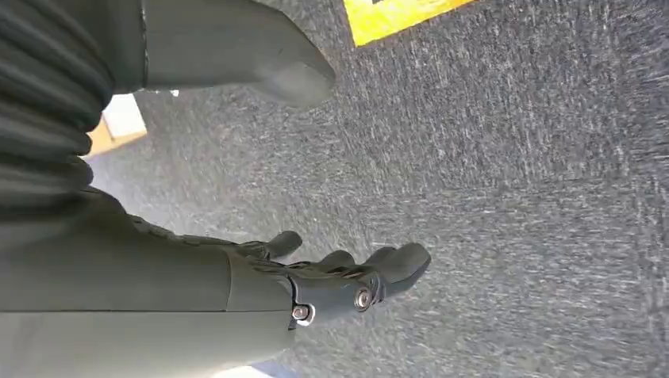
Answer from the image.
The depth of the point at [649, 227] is 52.4 centimetres.
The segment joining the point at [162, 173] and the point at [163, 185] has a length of 5.9 centimetres.
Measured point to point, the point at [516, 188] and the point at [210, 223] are 117.5 centimetres apart.
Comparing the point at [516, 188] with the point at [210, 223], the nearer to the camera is the point at [516, 188].
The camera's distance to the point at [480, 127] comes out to 63.0 centimetres.
